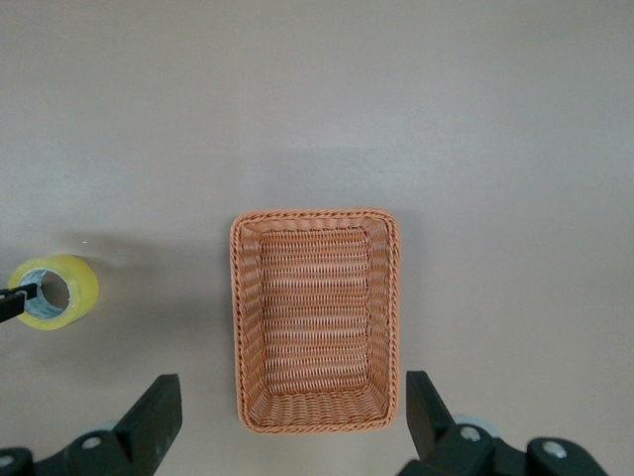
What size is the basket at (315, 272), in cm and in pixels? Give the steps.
Actual size ≈ 34.0 cm
Edge pixels: (314, 209), (319, 430)
Apparent size = √((319 - 314)² + (430 - 209)²) = 221 px
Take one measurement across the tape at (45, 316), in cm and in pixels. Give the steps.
Actual size ≈ 10.4 cm
Edge pixels: (44, 258), (66, 324)
Apparent size = √((66 - 44)² + (324 - 258)²) = 70 px
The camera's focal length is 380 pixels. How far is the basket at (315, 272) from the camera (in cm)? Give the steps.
Depth = focal length × actual size / apparent size = 380 × 34.0 / 221 = 58.5 cm
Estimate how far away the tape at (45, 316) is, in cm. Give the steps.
Depth = focal length × actual size / apparent size = 380 × 10.4 / 70 = 56.5 cm
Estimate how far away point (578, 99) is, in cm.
60.0
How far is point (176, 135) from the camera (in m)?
0.596
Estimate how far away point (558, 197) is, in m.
0.615
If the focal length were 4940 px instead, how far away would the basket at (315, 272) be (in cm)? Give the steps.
Depth = focal length × actual size / apparent size = 4940 × 34.0 / 221 = 760.0 cm
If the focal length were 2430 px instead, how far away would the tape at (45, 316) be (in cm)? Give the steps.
Depth = focal length × actual size / apparent size = 2430 × 10.4 / 70 = 361.0 cm
